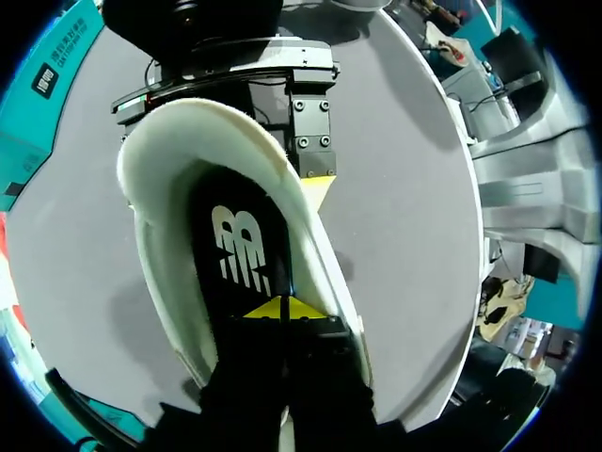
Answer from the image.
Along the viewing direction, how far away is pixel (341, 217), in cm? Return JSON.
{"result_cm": 17.1}

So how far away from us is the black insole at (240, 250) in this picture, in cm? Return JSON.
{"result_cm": 11.4}

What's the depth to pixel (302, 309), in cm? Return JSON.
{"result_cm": 9.8}

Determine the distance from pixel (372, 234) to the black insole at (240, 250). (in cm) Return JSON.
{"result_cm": 12.3}

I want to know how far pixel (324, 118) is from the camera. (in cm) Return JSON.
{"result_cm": 9.6}

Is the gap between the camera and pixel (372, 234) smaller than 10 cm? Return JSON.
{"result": false}

